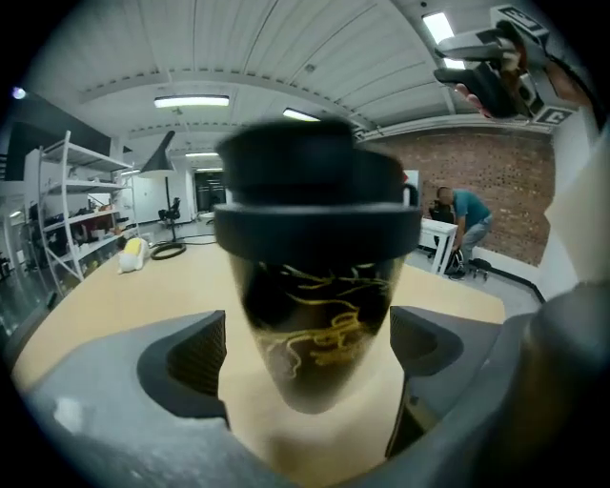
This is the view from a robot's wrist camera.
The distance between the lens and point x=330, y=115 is 242.6 cm.
